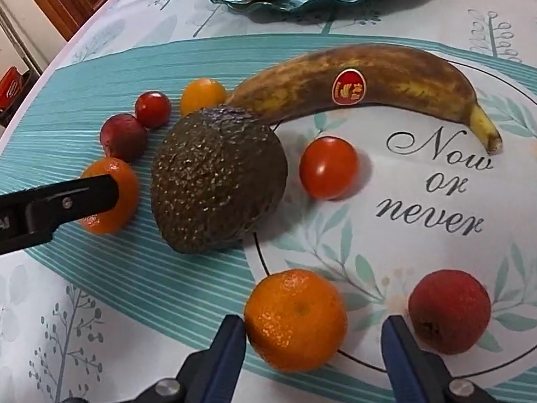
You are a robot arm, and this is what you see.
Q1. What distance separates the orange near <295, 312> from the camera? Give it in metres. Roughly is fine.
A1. Around 0.12 m.

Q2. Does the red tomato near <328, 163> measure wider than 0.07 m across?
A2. No.

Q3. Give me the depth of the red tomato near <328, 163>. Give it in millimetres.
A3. Around 151 mm.

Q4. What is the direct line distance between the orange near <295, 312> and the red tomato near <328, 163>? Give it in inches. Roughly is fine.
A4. Around 3 in.

